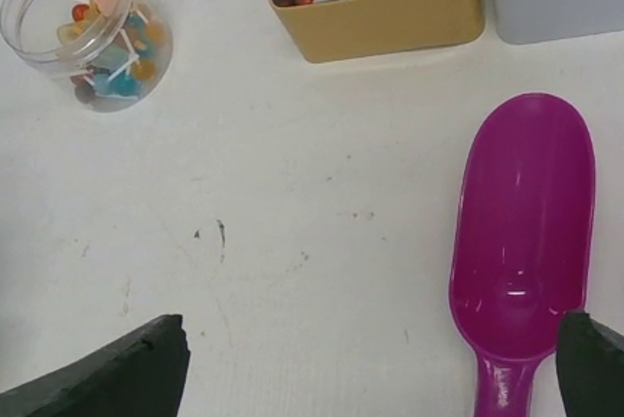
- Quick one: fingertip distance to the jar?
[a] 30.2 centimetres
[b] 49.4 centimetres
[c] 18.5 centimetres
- a
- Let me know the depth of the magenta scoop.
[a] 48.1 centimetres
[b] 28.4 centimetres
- b
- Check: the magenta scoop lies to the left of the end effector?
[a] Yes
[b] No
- b
